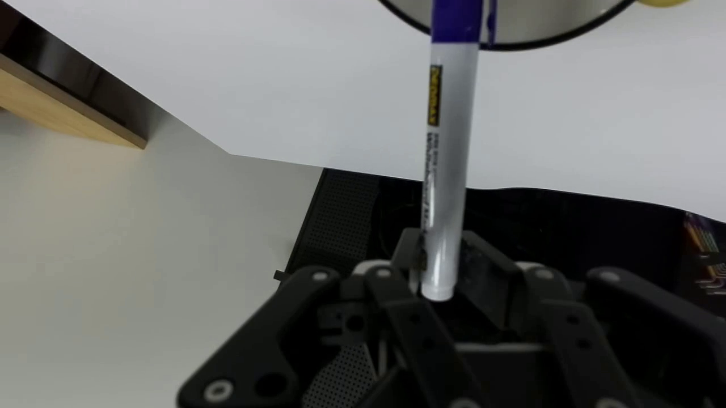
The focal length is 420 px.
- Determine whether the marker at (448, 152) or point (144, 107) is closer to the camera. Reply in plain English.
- The marker at (448, 152) and point (144, 107) differ in depth, and the closer of them is the marker at (448, 152).
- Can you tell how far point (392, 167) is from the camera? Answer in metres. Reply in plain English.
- Along the camera's viewing axis, point (392, 167) is 0.560 m out.
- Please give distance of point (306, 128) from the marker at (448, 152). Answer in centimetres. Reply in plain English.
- The estimated distance from the marker at (448, 152) to point (306, 128) is 40.8 cm.
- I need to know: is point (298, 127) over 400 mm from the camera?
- yes
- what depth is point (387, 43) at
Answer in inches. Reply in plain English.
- Relative to the camera, point (387, 43) sits at a depth of 12.5 in.
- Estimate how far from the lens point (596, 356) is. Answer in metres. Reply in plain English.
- In this image, the depth of point (596, 356) is roughly 0.084 m.
